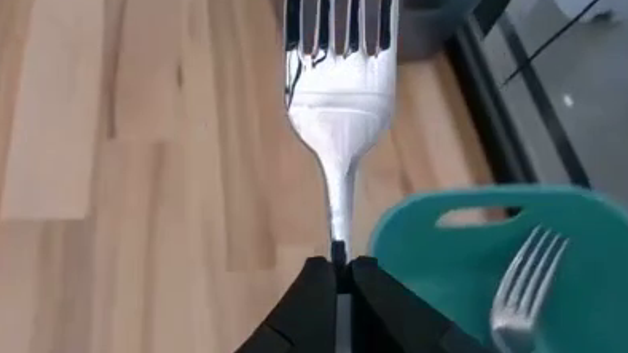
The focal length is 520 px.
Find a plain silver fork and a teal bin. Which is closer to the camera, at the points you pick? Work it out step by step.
Plain silver fork: pixel (341, 80), depth ≈ 11.6 cm
Teal bin: pixel (625, 339), depth ≈ 24.7 cm
Compare the depths: 11.6 < 24.7
Answer: plain silver fork
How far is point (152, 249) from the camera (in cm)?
26.3
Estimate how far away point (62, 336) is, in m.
0.23
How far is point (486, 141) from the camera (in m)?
0.35
